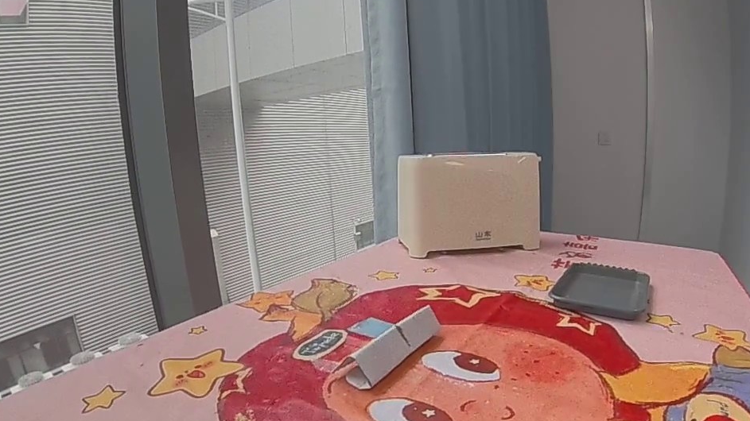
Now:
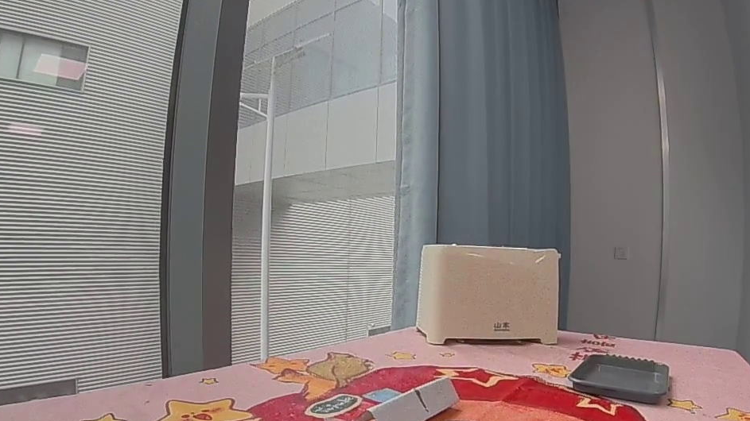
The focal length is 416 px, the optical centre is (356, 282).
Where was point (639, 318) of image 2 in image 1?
[623, 203]
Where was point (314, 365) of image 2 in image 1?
[299, 297]
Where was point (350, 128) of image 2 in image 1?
[313, 31]
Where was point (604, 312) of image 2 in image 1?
[587, 202]
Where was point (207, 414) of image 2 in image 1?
[200, 370]
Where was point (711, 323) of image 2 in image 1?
[696, 210]
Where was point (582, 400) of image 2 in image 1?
[562, 318]
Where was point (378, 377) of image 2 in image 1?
[362, 305]
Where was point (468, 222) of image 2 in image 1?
[445, 116]
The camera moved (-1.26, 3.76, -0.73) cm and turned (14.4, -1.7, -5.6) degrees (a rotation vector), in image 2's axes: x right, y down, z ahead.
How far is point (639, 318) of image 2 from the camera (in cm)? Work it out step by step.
Same point in image 1: (623, 203)
Lens distortion: too large to triangulate
Estimated depth ≈ 236.0 cm
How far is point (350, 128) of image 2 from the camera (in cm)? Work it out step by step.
Same point in image 1: (313, 31)
Lens distortion: too large to triangulate
Estimated depth ≈ 122.6 cm
